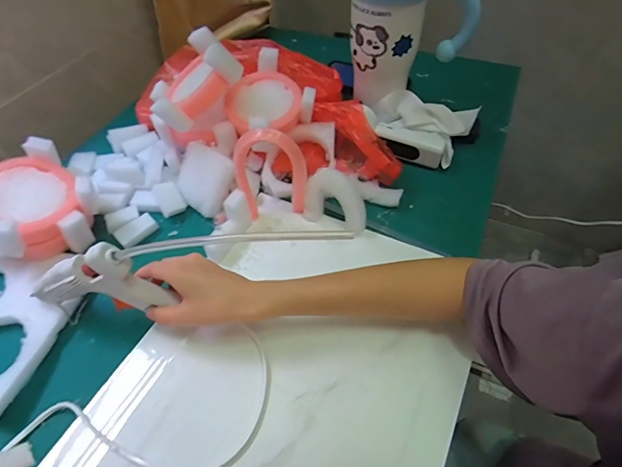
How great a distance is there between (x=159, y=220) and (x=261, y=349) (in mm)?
233

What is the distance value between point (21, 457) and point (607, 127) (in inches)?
51.73

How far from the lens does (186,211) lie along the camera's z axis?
529 mm

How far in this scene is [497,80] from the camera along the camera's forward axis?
716 millimetres

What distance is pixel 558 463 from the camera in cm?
42.4

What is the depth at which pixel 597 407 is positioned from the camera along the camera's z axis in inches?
10.51

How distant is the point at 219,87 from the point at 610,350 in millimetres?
446

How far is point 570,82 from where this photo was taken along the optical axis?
102.8cm

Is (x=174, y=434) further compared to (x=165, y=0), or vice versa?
(x=165, y=0)

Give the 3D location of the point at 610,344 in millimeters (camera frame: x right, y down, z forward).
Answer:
(174, 65, 238)

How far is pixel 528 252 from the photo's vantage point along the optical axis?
4.533 ft

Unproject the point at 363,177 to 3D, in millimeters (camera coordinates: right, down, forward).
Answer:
(70, -74, 546)

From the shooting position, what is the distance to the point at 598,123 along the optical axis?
1.068 metres

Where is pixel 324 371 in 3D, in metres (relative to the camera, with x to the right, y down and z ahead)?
(0.012, 0.127, 0.379)

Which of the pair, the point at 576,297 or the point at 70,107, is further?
the point at 70,107

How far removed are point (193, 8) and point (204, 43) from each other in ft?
1.525

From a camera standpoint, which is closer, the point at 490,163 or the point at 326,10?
the point at 490,163

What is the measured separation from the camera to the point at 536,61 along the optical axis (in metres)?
1.043

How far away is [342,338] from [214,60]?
0.337 m

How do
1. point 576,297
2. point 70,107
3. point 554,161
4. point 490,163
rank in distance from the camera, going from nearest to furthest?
point 576,297 < point 490,163 < point 70,107 < point 554,161

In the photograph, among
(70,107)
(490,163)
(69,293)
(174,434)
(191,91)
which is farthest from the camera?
(70,107)

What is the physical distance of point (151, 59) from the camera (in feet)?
2.878

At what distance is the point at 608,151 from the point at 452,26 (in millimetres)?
851
